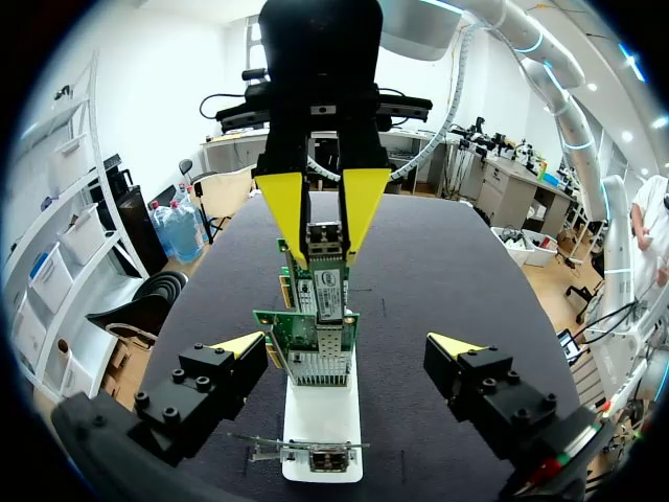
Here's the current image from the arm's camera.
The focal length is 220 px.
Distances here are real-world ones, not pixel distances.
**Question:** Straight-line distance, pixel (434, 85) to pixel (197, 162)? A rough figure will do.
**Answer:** I get 3.1 meters.

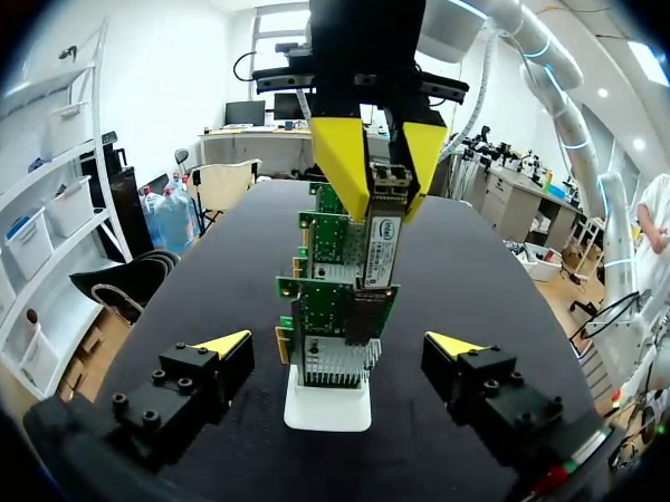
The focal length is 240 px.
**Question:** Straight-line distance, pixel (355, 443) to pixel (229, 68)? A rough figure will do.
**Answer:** I get 3.7 meters.

